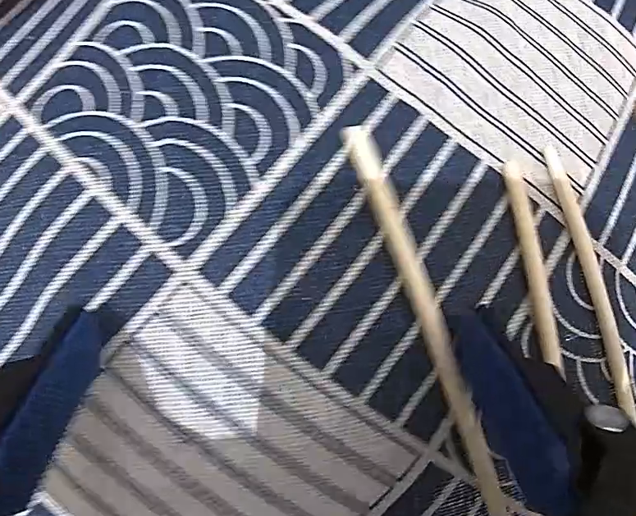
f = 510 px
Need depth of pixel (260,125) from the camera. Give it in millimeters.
130 millimeters
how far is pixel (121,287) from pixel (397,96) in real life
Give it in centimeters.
9.1 centimeters
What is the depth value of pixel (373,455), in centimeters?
11.9 centimeters
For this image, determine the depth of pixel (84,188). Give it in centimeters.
12.4 centimeters
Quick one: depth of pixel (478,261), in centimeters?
12.9 centimeters
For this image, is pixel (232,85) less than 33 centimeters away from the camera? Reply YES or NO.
YES
